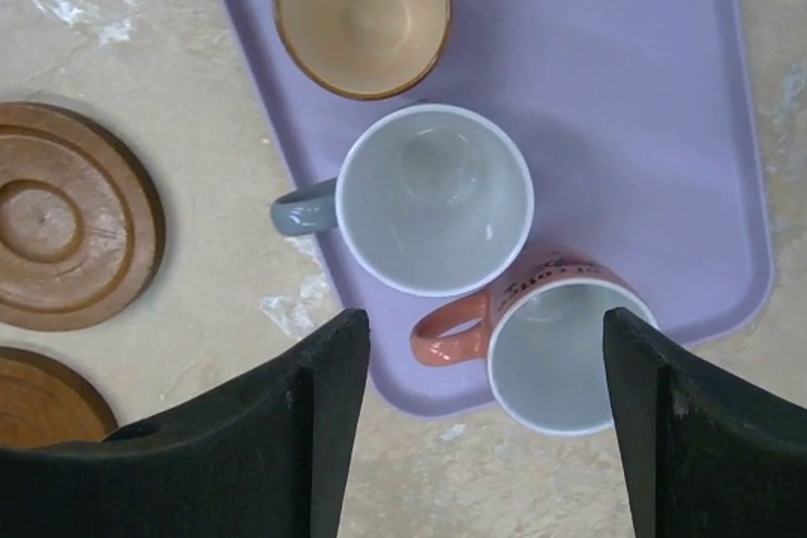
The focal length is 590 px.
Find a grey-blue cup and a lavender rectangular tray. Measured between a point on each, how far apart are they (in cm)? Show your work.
Grey-blue cup: pixel (428, 203), depth ~ 27.7 cm
Lavender rectangular tray: pixel (597, 45), depth ~ 27.8 cm
Gap across the image ~ 10.9 cm
Depth gap = 27.8 - 27.7 = 0.1 cm
Total distance = sqrt(gap across the image**2 + depth gap**2) = sqrt(10.9**2 + 0.1**2) = 10.9 cm
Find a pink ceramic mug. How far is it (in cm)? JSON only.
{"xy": [537, 333], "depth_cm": 29.2}
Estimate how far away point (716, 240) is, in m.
0.313
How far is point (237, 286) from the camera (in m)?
0.300
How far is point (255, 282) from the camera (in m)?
0.300
